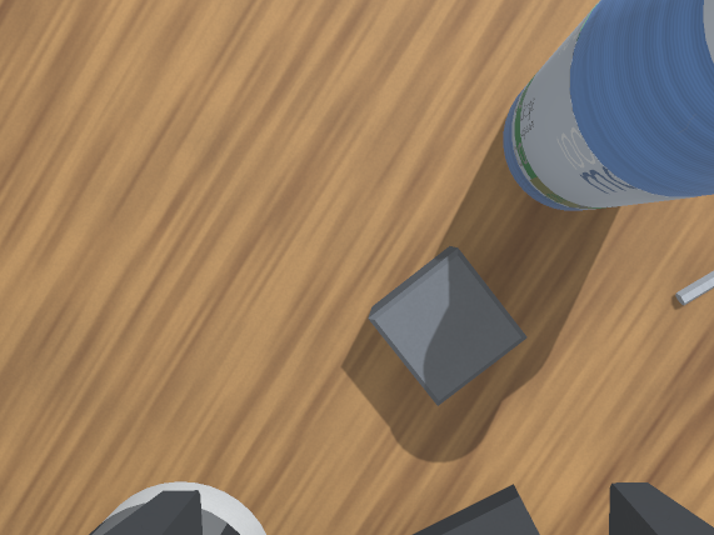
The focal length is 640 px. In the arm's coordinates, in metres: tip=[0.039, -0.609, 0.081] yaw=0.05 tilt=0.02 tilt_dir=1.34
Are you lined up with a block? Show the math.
Block: at (445, 324)
Going straight down, the gripper lands at: (402, 403)
Error right in the image: about 0.012 m
Error up in the image: about 0.029 m
Image right, in the arm's axes = (cos(yaw), sin(yaw)) = (cos(0.05), sin(0.05)) = (0.999, 0.050)
Image up, in the arm's axes = (-sin(yaw), cos(yaw)) = (-0.050, 0.999)
Move = error right * image right + error up * image up = 0.012 * (0.999, 0.050) + 0.029 * (-0.050, 0.999) = (0.011, 0.030) m
Goal = tip + move = (0.039, -0.609) + (0.011, 0.030) = (0.050, -0.579) m
Distance to move = sqrt(0.011^2 + 0.030^2) = 0.032 m
Lined up (within 0.02 m)? 0.032 >= 0.02, so no
